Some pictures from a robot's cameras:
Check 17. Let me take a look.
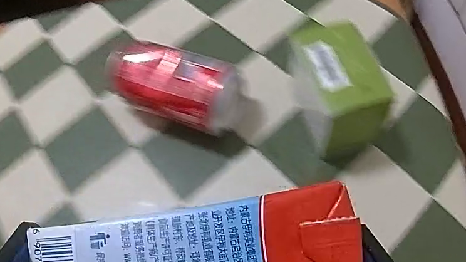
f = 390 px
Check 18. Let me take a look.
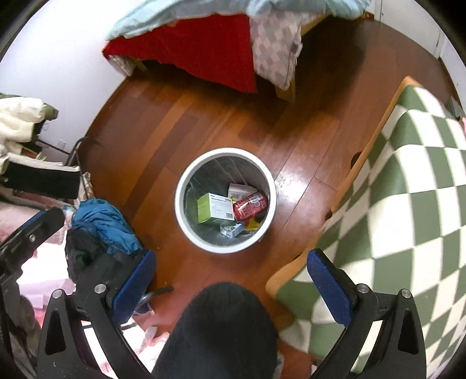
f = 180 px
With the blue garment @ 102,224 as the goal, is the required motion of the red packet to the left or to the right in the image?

left

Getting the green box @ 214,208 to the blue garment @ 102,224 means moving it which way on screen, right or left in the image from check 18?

left

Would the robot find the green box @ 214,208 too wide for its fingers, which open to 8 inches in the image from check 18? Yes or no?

no

